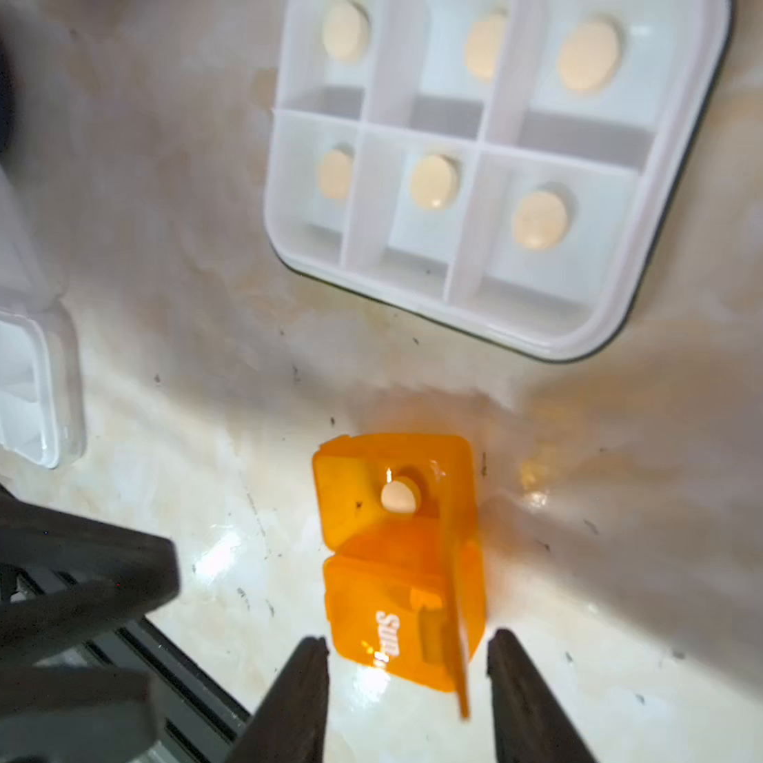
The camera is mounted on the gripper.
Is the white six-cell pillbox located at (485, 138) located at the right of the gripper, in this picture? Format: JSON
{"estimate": true}

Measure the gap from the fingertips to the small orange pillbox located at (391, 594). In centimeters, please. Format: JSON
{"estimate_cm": 2.3}

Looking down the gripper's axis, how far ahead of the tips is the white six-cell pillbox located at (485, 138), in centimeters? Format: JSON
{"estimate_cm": 4.1}

